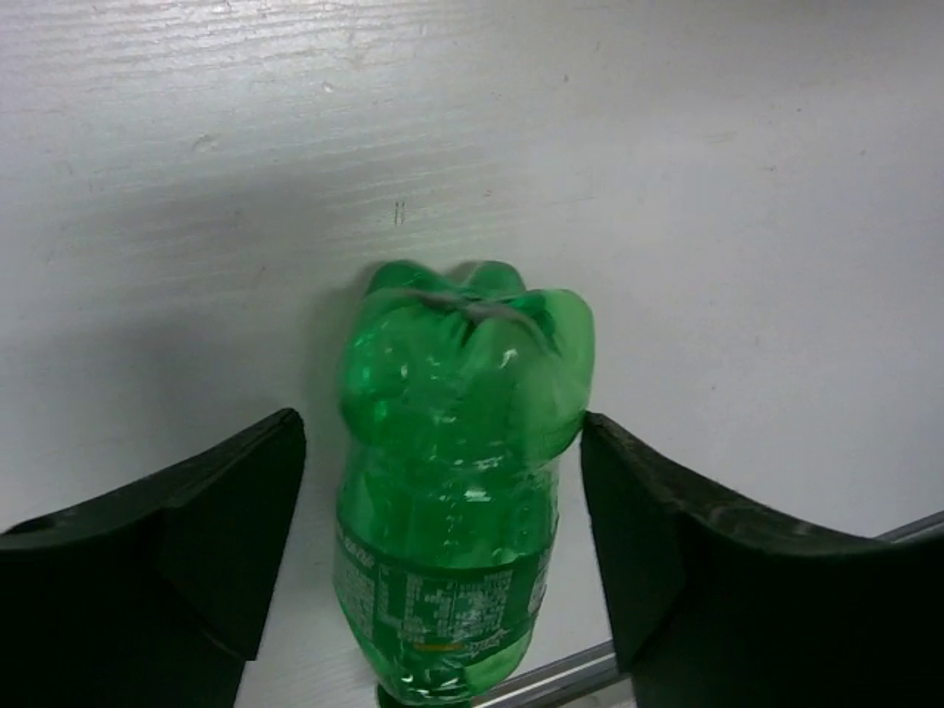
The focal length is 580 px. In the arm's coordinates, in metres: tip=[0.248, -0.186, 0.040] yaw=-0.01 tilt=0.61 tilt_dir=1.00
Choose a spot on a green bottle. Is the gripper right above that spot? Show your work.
Green bottle: pixel (466, 375)
Where the gripper would land: (440, 424)
Gap right in the picture ≈ -0.002 m
Gap up in the picture ≈ 0.024 m
Picture right, in the arm's axes = (cos(yaw), sin(yaw)) = (cos(-0.01), sin(-0.01)) = (1.000, -0.010)
Picture up, in the arm's axes = (-sin(yaw), cos(yaw)) = (0.010, 1.000)
Move = gap right · picture right + gap up · picture up = -0.002 · (1.000, -0.010) + 0.024 · (0.010, 1.000) = (-0.002, 0.024) m
Target = tip + move = (0.248, -0.186) + (-0.002, 0.024) = (0.246, -0.162) m
Distance to move = √((-0.002)² + 0.024²) = 0.024 m
Lined up (within 0.02 m)? 0.024 ≥ 0.02, so no
